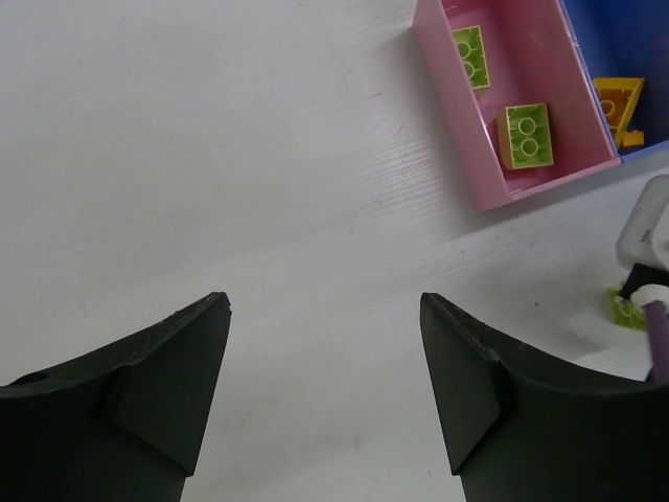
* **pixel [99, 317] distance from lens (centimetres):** 34.4
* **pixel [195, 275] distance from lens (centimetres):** 34.1
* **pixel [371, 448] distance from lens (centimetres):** 33.5
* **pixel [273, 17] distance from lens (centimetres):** 33.9
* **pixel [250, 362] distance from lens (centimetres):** 33.9
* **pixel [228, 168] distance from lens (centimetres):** 34.0
